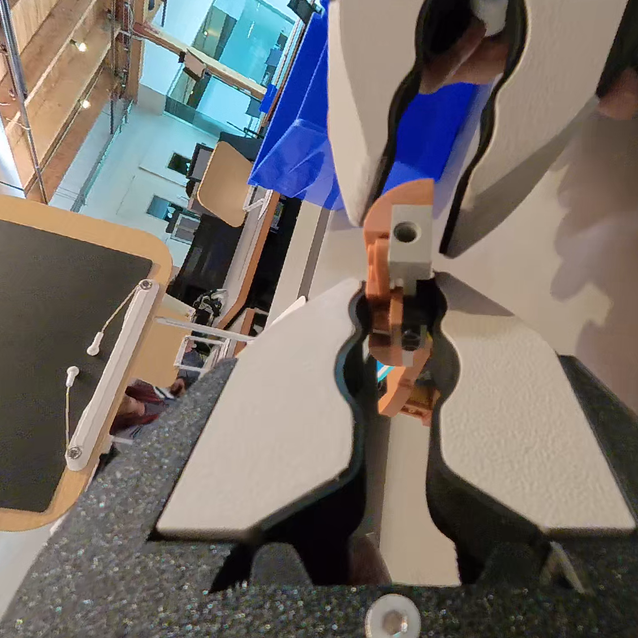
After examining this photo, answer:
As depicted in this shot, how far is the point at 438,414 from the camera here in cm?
7.9

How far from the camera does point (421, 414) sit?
8.21 inches

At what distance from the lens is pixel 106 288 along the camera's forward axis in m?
0.578

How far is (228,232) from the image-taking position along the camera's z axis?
106.59 inches

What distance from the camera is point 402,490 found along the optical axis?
0.224 m

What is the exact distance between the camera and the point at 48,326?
1.824ft

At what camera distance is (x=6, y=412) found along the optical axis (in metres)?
0.523

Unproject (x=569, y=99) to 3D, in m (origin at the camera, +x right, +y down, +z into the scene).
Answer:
(0.064, -0.056, 0.105)

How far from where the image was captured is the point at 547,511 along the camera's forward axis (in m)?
0.061

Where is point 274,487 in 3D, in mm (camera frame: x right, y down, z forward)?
(-5, 25, 71)

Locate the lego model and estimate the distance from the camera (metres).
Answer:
[399,300], 0.112 metres

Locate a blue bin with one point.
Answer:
(302, 147)
